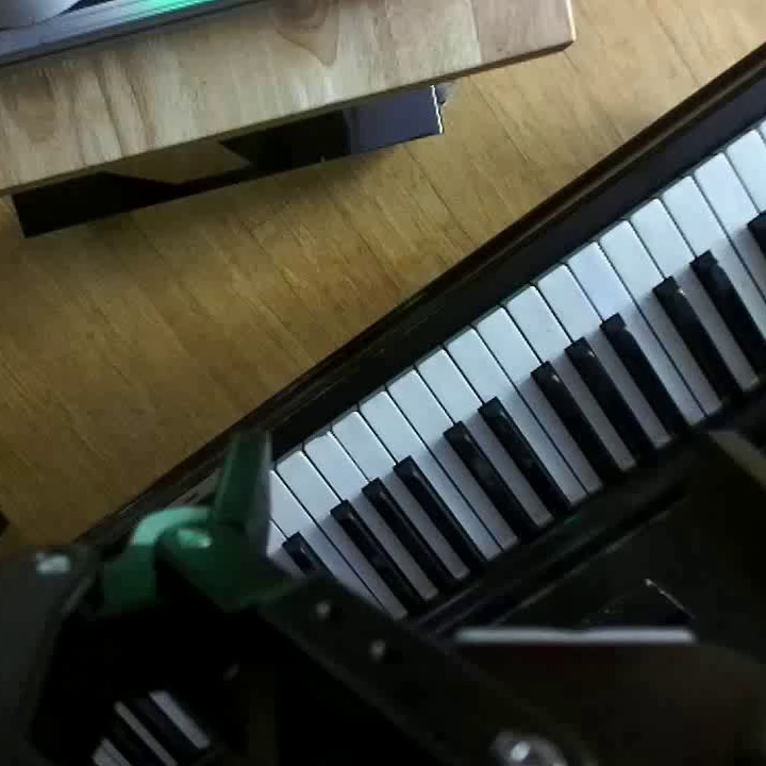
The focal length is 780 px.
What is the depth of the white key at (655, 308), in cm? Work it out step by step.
Physical span ≈ 14.1 cm
Edge pixels: (614, 226), (707, 413)
Span in the image = √((707 - 614)² + (413 - 226)²) = 209 px
Depth = focal length · physical span / span in the image = 780 · 14.1 / 209 = 52.6 cm
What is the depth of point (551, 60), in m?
1.171
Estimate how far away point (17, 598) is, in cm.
10.2
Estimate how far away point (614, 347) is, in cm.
51.3
